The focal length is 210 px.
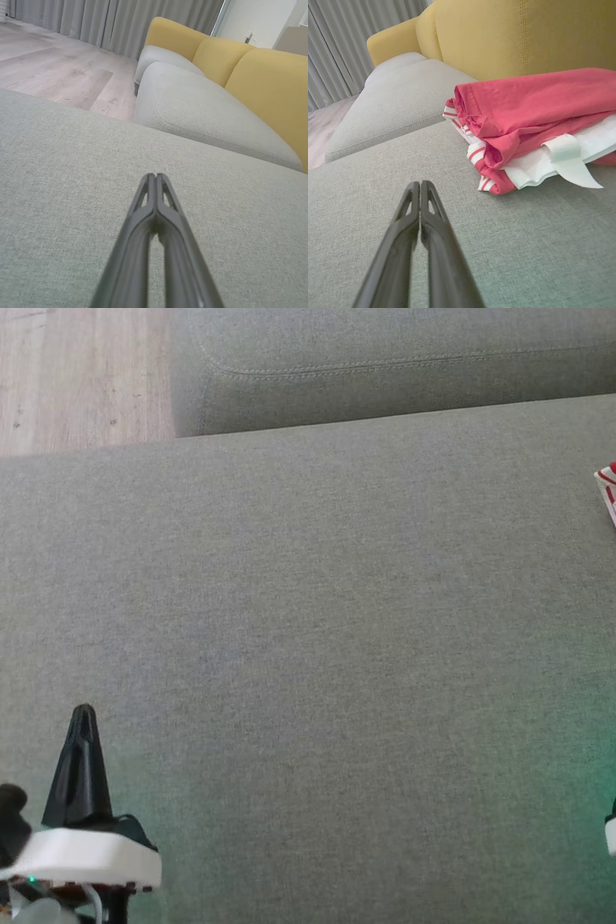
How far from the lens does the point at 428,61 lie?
1305mm

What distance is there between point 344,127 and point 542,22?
585 mm

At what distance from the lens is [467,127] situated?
10.51 inches

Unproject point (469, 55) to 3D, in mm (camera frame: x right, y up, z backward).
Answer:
(24, 376, -857)

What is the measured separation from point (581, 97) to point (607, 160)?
6.7 cm

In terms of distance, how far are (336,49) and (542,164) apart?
372.5cm

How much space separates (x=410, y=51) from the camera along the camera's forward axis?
249.6 centimetres

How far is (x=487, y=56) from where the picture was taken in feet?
2.26

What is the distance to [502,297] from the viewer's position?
0.447 feet

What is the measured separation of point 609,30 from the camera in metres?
0.55

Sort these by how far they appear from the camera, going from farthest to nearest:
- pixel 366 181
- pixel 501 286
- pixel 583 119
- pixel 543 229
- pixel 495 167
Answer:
pixel 366 181
pixel 583 119
pixel 495 167
pixel 543 229
pixel 501 286

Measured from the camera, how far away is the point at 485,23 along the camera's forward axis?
25.29 inches

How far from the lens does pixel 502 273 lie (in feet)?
0.49

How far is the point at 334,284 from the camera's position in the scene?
0.495 feet

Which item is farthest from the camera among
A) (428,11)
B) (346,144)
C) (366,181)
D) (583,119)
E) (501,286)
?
(428,11)

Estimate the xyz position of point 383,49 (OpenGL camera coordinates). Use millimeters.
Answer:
(-925, 1252, -2451)

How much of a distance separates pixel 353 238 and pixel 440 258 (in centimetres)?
17.0

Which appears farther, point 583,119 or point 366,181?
point 366,181

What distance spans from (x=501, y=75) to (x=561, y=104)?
43.4 centimetres

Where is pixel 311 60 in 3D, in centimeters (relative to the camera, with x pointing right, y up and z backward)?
(-227.2, 144.3, -290.2)

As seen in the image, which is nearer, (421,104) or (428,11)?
(421,104)

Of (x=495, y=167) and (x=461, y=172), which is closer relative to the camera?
(x=495, y=167)

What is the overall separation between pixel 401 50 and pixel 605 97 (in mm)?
2672
